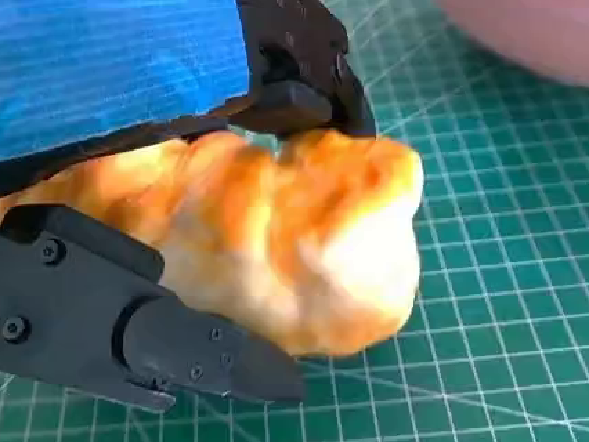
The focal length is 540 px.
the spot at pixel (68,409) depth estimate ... 0.151 m.
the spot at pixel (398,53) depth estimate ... 0.239 m.
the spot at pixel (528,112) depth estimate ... 0.214 m.
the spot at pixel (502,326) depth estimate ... 0.160 m.
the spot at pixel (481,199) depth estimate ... 0.190 m.
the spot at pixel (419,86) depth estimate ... 0.226 m.
